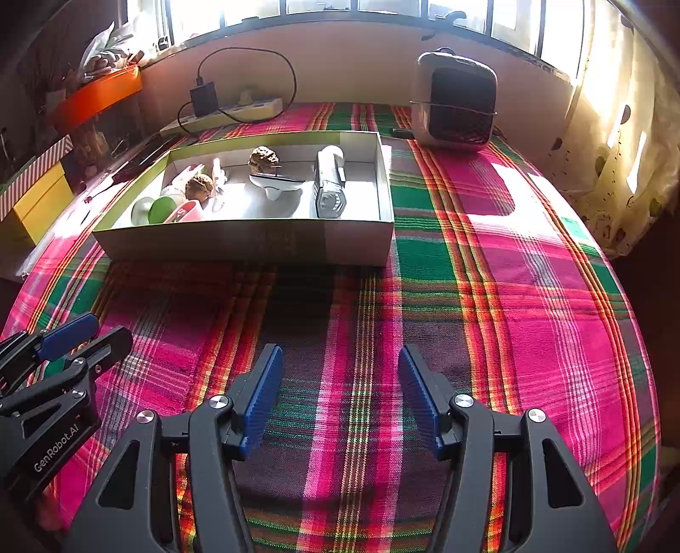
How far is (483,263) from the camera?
16.5 centimetres

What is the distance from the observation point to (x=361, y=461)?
0.309ft

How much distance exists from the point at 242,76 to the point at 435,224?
0.537 meters

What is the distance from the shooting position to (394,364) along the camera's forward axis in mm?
124

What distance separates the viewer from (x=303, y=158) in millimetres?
247

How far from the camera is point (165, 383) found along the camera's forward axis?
0.373 feet

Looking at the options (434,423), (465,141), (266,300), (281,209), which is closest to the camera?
(434,423)

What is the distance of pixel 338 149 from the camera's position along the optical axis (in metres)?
0.220

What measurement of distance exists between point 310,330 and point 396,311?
0.159 ft

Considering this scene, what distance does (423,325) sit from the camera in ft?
0.448

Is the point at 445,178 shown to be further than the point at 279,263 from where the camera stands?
Yes

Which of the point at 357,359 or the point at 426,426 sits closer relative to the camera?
the point at 426,426

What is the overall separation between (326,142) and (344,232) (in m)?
0.147

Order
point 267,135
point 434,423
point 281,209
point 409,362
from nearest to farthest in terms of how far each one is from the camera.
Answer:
1. point 434,423
2. point 409,362
3. point 281,209
4. point 267,135

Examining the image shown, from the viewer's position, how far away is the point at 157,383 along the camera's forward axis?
0.113 meters

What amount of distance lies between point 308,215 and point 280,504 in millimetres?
186

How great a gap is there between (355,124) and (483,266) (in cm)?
30.9

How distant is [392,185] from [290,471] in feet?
0.756

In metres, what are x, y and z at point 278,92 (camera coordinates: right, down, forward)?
(-0.129, -0.415, 0.438)

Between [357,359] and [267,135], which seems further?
[267,135]

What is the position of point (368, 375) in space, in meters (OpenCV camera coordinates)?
(0.015, 0.043, 0.121)

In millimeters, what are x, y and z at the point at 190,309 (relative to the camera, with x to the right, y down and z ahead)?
(-92, 15, 144)

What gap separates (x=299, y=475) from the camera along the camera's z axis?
90 mm
